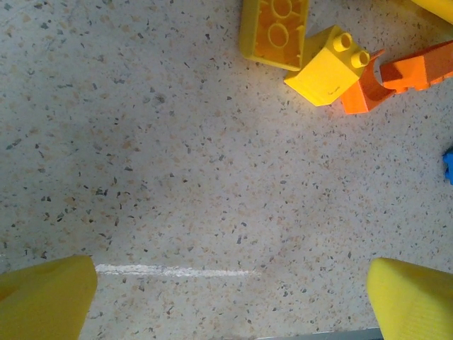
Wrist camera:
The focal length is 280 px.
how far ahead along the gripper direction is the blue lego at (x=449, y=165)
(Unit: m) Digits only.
0.157
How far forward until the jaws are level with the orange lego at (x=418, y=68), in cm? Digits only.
13.1
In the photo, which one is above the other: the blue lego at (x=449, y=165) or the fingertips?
the blue lego at (x=449, y=165)
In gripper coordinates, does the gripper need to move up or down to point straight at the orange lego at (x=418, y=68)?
up
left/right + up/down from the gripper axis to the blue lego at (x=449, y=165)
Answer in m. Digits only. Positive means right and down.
(+0.197, +0.035)
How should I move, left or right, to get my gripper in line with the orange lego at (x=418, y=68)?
right
